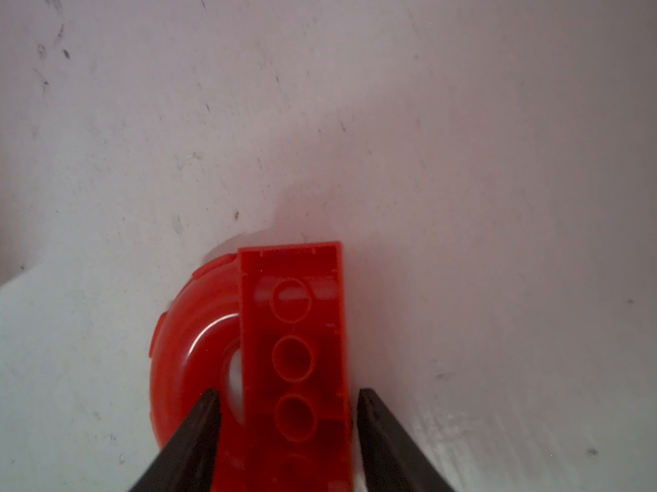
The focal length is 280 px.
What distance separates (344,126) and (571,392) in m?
0.110

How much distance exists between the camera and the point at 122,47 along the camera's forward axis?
0.111 metres

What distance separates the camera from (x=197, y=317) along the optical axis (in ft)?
0.291

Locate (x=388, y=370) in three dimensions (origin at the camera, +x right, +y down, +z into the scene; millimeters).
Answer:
(20, 42, 105)

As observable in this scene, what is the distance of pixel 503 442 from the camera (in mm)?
103

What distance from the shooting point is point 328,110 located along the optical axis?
0.108 meters

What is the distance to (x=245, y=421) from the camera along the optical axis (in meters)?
0.081

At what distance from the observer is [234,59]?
0.109m

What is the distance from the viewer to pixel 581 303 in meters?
0.103

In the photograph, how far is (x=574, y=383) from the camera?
103 millimetres

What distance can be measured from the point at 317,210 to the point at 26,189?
13.4cm

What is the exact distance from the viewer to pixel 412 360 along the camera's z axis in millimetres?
105

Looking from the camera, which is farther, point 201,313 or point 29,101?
point 29,101

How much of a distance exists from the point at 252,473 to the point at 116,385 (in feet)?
0.232

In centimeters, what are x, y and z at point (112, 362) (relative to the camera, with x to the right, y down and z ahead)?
(-9.1, 4.6, 10.6)

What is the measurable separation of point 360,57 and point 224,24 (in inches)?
2.27

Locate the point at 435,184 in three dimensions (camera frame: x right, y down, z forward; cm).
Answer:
(3.6, -2.0, 10.6)

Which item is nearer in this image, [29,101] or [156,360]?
[156,360]

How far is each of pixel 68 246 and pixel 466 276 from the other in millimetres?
160

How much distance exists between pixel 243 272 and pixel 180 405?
0.162 feet
